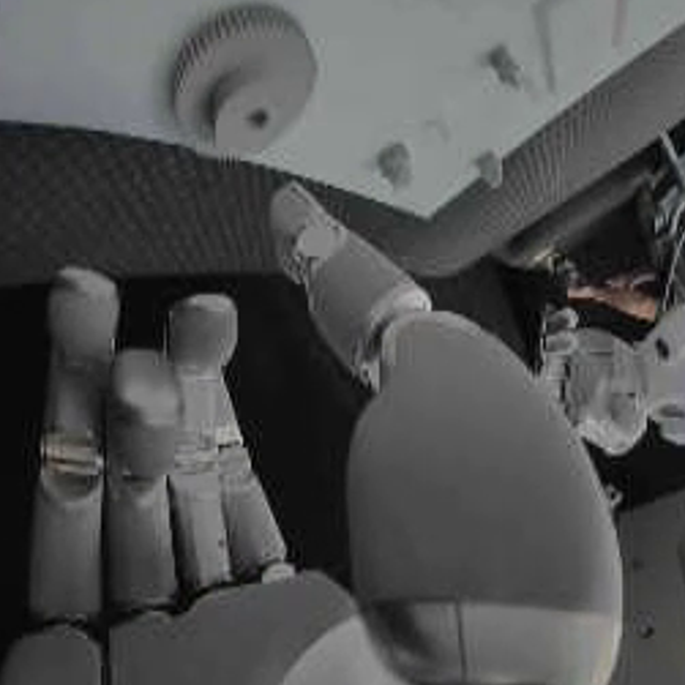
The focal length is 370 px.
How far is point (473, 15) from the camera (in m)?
0.140
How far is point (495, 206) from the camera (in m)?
0.453
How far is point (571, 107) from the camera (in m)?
0.263
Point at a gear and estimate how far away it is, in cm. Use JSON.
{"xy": [238, 75], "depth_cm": 11.5}
